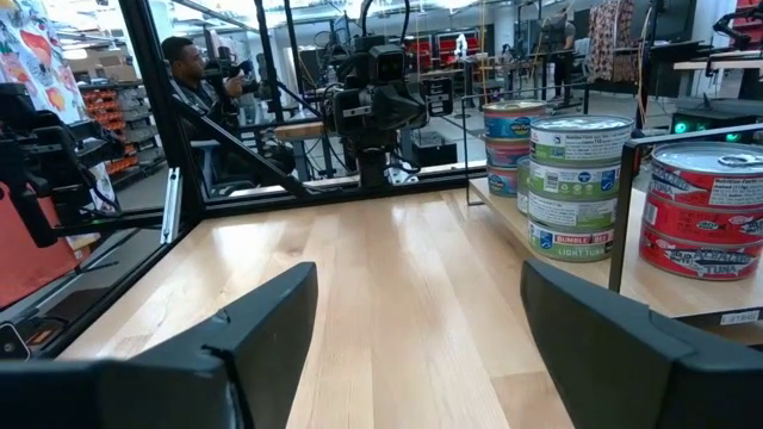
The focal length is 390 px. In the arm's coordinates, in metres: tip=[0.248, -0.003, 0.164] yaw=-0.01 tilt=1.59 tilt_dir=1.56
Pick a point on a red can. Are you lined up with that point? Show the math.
Red can: pixel (706, 173)
Spot straight below the gripper: below the picture
Error right in the picture ≈ 0.238 m
Error up in the picture ≈ 0.192 m
Picture right, in the arm's axes = (cos(yaw), sin(yaw)) = (cos(-0.01), sin(-0.01)) = (1.000, -0.010)
Picture up, in the arm's axes = (-sin(yaw), cos(yaw)) = (0.010, 1.000)
Move = error right × picture right + error up × picture up = 0.238 × (1.000, -0.010) + 0.192 × (0.010, 1.000) = (0.240, 0.190) m
Goal = tip + move = (0.248, -0.003) + (0.240, 0.190) = (0.488, 0.187) m
Distance to move = √(0.240² + 0.190²) = 0.306 m
Lined up (within 0.02 m)? 0.306 ≥ 0.02, so no
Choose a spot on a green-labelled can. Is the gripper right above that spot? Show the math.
Green-labelled can: pixel (565, 246)
Spot straight below the gripper: below the picture
Error right in the picture ≈ 0.159 m
Error up in the picture ≈ 0.244 m
Picture right, in the arm's axes = (cos(yaw), sin(yaw)) = (cos(-0.01), sin(-0.01)) = (1.000, -0.010)
Picture up, in the arm's axes = (-sin(yaw), cos(yaw)) = (0.010, 1.000)
Move = error right × picture right + error up × picture up = 0.159 × (1.000, -0.010) + 0.244 × (0.010, 1.000) = (0.161, 0.242) m
Goal = tip + move = (0.248, -0.003) + (0.161, 0.242) = (0.409, 0.239) m
Distance to move = √(0.161² + 0.242²) = 0.291 m
Lined up (within 0.02 m)? 0.291 ≥ 0.02, so no
